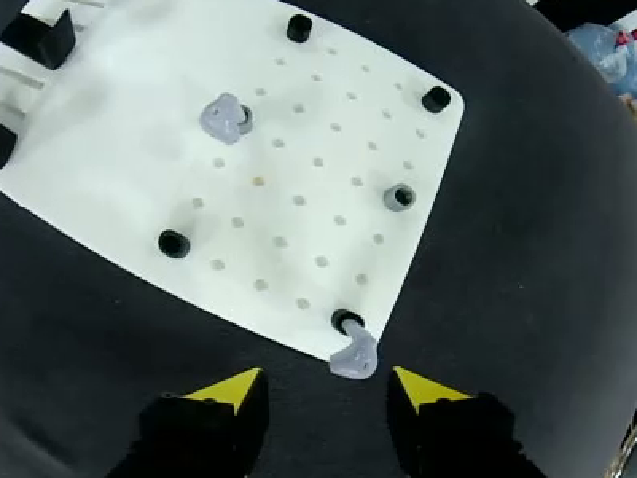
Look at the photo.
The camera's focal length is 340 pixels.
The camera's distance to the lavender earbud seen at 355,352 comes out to 0.114 metres.
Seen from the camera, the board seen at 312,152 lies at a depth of 0.150 metres.
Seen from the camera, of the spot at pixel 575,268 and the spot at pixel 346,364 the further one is the spot at pixel 575,268.
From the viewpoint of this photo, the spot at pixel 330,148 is 0.152 metres away.
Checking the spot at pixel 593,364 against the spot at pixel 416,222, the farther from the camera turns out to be the spot at pixel 593,364.
